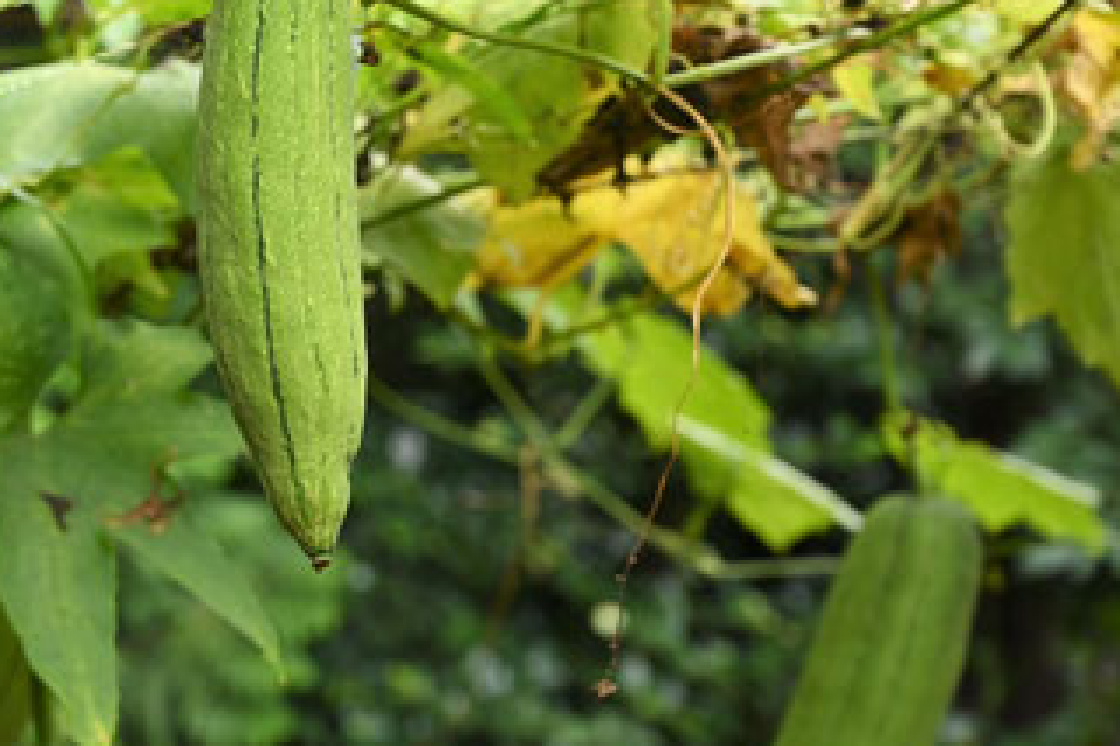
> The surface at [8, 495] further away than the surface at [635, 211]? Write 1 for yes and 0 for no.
0
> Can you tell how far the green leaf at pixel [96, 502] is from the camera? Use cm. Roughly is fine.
125
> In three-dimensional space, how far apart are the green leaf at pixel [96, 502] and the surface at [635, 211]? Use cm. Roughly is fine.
42
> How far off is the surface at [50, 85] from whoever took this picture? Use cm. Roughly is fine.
140
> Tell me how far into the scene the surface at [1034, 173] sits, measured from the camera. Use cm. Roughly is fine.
156
